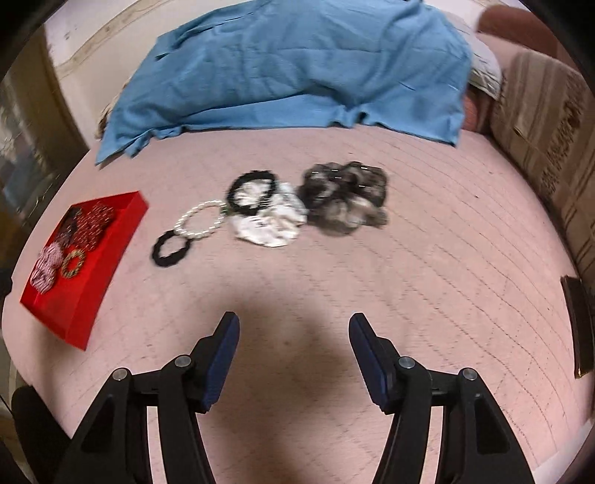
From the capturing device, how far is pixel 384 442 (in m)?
0.121

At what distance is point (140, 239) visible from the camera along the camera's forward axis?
0.262 m

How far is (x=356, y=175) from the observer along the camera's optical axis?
0.223 meters

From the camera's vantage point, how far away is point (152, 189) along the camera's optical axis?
0.328 m

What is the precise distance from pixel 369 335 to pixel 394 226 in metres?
0.181

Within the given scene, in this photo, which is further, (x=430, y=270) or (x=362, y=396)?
(x=430, y=270)

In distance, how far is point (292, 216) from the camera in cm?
22.9

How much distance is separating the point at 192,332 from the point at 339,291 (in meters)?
0.140

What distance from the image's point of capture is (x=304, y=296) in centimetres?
20.3

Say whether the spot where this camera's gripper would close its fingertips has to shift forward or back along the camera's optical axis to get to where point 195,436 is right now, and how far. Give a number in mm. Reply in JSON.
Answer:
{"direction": "back", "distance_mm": 85}

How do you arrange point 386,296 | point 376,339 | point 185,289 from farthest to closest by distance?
point 185,289, point 386,296, point 376,339

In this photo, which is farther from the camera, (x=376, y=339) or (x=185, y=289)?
(x=185, y=289)

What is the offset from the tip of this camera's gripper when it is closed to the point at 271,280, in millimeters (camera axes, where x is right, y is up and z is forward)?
(-22, 15, 86)

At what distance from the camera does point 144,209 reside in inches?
11.38

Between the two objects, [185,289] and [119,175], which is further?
[119,175]

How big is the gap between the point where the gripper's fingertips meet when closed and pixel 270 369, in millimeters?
67

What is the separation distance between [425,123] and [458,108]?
0.099m

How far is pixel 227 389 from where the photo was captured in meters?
0.156

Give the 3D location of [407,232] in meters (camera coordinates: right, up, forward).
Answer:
(0.126, 0.027, 0.231)

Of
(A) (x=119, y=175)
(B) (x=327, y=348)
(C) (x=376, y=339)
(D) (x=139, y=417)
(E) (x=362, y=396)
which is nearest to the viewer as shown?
(D) (x=139, y=417)

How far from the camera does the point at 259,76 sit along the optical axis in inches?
14.28

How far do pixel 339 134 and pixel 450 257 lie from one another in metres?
0.283

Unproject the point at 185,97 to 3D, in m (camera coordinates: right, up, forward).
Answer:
(-0.254, 0.375, 0.395)

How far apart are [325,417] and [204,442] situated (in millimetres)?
100

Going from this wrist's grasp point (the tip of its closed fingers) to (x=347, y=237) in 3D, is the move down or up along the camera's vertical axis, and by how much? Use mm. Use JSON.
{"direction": "up", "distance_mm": 57}

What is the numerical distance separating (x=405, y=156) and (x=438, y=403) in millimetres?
358

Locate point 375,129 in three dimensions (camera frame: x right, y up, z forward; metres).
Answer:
(0.160, 0.249, 0.373)
